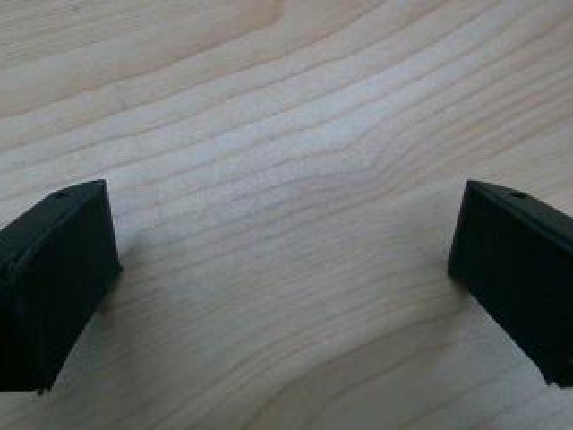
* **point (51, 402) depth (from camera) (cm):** 8.5
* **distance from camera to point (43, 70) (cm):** 11.9
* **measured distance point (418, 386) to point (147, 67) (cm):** 12.1
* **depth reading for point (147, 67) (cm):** 12.4
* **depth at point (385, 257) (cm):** 10.6
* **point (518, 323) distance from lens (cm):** 7.8
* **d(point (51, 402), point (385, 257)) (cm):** 8.9
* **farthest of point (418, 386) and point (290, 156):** point (290, 156)
